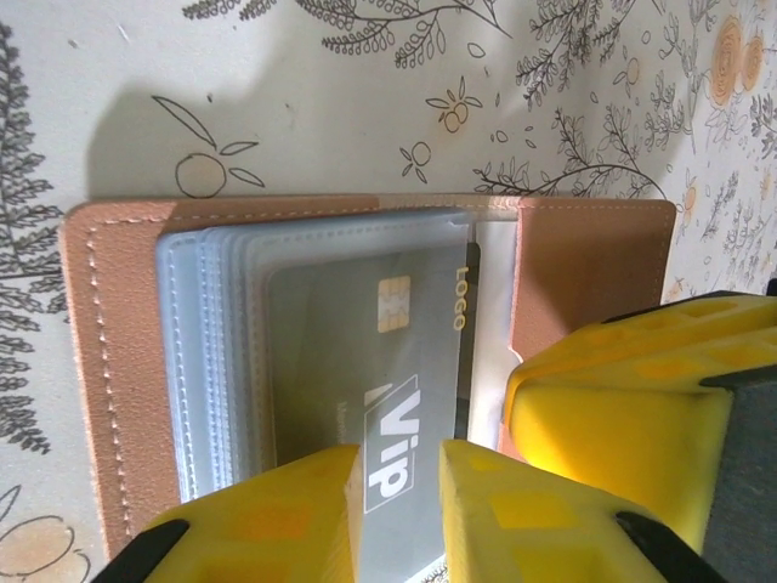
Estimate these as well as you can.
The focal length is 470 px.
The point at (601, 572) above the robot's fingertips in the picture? No.
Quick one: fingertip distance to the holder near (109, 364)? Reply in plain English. 5.6 cm, roughly.
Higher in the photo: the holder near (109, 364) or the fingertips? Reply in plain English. In the photo, the holder near (109, 364) appears higher than the fingertips.
